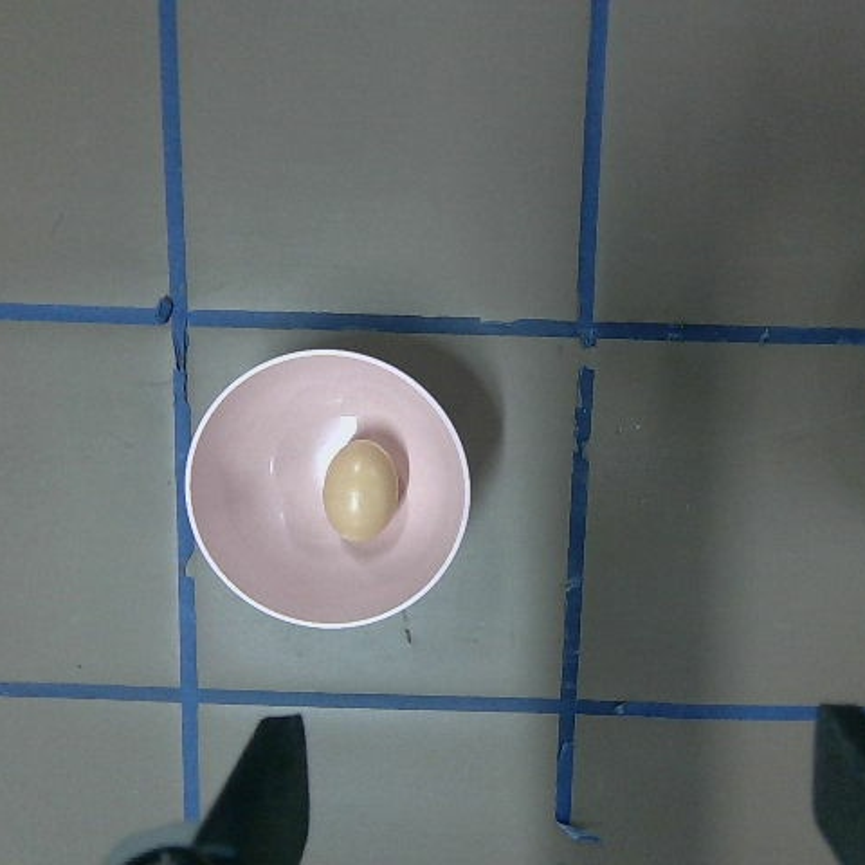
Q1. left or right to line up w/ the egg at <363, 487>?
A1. Left

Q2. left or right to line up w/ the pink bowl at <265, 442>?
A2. Left

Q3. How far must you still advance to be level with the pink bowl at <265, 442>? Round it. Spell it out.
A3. Thirty-three centimetres

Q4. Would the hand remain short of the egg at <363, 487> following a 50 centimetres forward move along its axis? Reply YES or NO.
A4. NO

